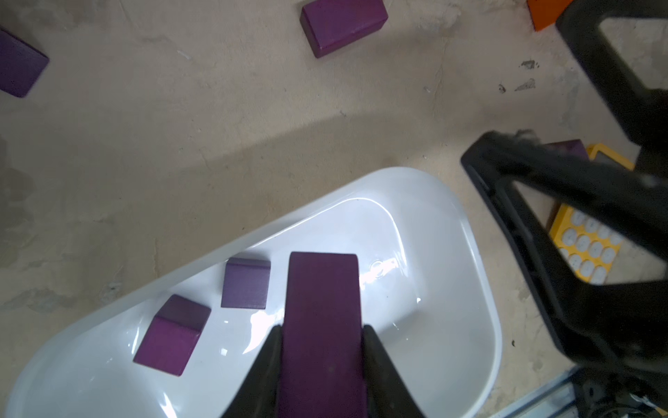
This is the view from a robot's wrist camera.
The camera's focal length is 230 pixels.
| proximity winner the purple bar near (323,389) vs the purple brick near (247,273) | the purple bar |
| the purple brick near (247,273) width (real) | 3.0 centimetres |
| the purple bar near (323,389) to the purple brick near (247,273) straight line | 10.0 centimetres |
